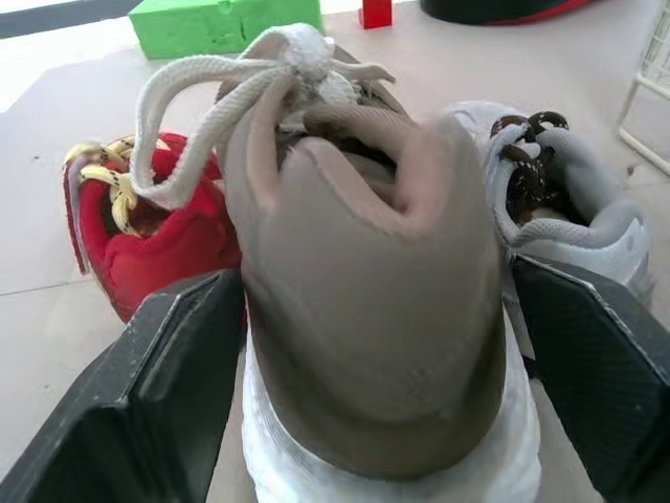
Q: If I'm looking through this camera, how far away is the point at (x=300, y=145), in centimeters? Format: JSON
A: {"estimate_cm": 7.5}
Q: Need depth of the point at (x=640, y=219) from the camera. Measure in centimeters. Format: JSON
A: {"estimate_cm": 12.3}
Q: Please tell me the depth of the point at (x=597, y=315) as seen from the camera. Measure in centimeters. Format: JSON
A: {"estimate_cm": 6.7}
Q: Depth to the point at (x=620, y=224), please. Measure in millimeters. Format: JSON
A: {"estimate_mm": 122}
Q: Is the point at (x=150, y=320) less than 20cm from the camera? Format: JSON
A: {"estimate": true}
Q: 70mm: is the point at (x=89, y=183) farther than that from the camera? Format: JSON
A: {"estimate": true}
